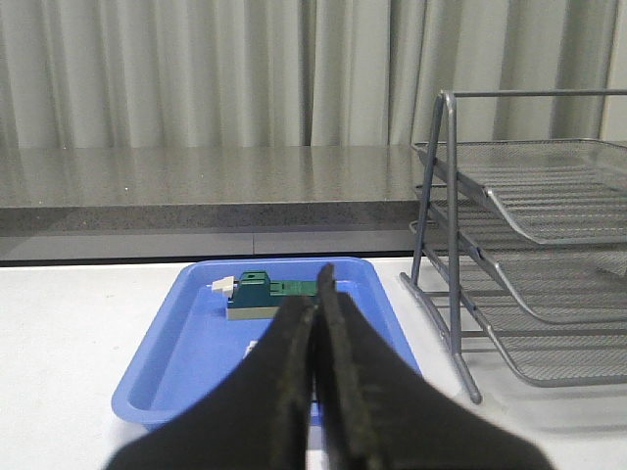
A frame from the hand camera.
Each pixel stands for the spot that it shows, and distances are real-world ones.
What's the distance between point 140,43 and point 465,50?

0.82 m

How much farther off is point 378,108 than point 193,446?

1.19 m

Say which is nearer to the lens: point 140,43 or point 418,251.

point 418,251

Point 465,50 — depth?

1.26 m

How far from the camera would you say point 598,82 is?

1.24 m

